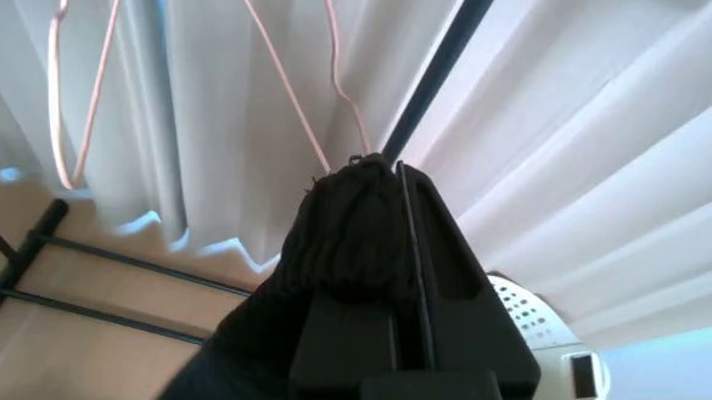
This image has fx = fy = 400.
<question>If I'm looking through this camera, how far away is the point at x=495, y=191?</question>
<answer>77.2 cm from the camera.</answer>
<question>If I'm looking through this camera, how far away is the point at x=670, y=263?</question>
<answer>85.7 cm from the camera.</answer>
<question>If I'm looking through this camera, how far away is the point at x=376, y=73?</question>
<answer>63.9 cm from the camera.</answer>
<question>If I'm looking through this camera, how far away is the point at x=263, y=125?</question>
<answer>78.9 cm from the camera.</answer>
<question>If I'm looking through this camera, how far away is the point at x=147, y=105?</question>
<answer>75.0 cm from the camera.</answer>
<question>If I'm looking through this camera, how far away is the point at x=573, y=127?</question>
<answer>61.2 cm from the camera.</answer>
